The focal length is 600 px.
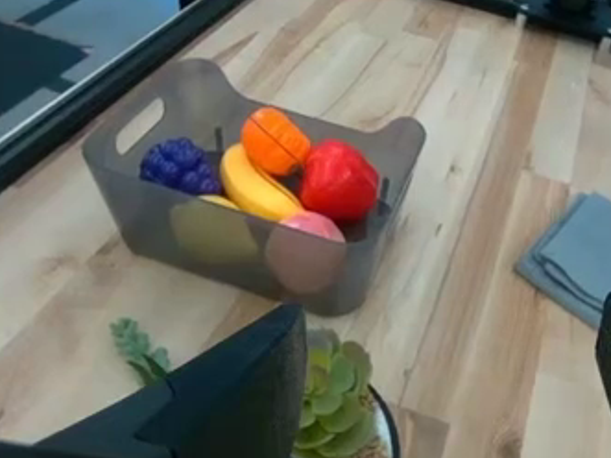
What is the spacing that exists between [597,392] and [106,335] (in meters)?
0.312

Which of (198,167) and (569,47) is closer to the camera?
(198,167)

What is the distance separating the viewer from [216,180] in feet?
1.461

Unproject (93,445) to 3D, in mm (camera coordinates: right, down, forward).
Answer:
(-20, 21, 62)

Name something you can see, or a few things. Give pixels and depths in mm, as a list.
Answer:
- pink peach (303, 246): 356 mm

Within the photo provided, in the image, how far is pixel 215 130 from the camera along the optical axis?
0.504 metres

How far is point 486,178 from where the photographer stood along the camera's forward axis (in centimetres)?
50.6

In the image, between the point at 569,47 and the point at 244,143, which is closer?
the point at 244,143

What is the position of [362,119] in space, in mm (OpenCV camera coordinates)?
(55, -103, 558)

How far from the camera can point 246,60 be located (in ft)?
2.037

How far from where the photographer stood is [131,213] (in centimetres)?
40.1

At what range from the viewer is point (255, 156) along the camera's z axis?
0.449m

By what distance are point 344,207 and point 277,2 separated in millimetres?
380

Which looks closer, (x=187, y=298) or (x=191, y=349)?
(x=191, y=349)

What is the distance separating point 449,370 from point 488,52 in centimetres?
42.2

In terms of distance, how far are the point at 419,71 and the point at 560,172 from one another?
194 mm

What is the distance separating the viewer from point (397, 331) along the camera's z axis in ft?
1.296

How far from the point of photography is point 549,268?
0.417m
